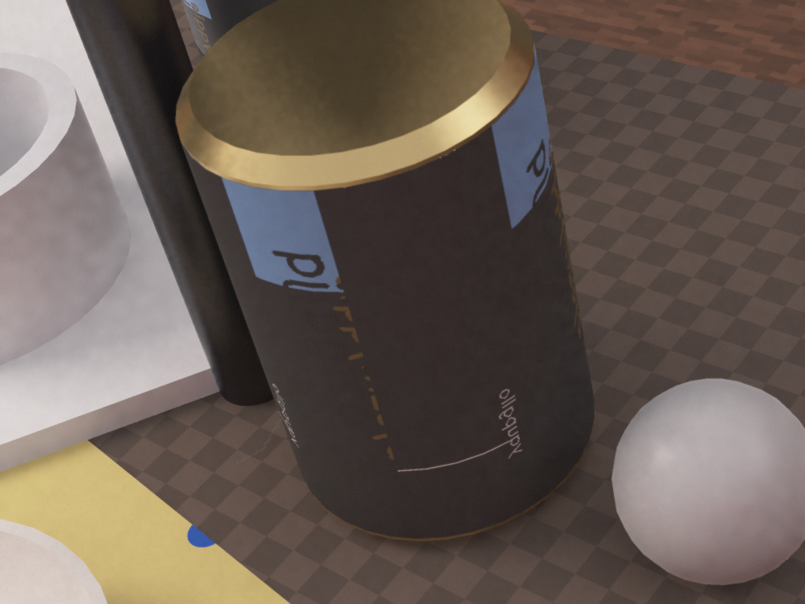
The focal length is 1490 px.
viewer distance to the ball near (713, 481): 292 millimetres.
the can near (398, 254) range from camera: 285 millimetres.
the point at (656, 525) z-depth: 299 millimetres.
camera-to-point at (175, 167) distance: 341 millimetres.
the point at (556, 204) distance from viewpoint: 313 millimetres.
the point at (516, 469) z-depth: 330 millimetres.
the point at (556, 204) / the can near (398, 254) distance: 45 millimetres.
